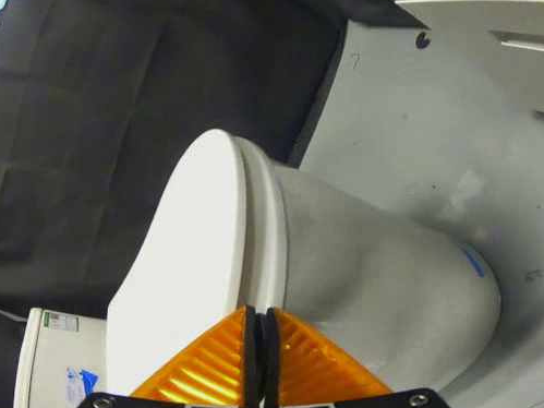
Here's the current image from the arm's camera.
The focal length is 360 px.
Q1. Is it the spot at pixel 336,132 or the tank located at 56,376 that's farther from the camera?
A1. It's the spot at pixel 336,132.

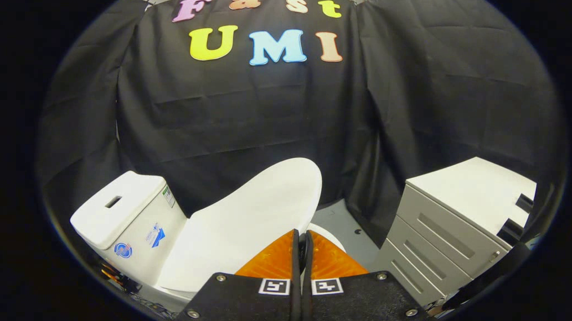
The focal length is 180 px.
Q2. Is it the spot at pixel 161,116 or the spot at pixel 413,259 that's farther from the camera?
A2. It's the spot at pixel 161,116.

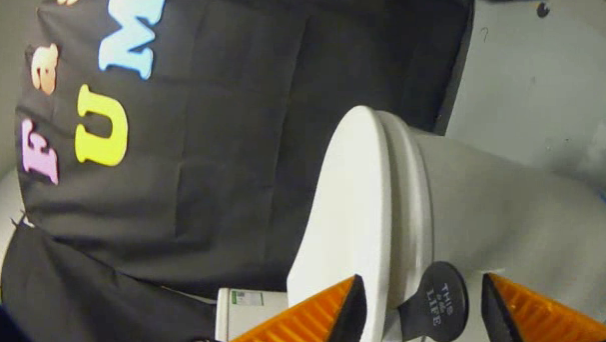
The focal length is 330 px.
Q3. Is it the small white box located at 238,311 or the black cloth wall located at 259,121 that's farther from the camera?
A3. It's the black cloth wall.

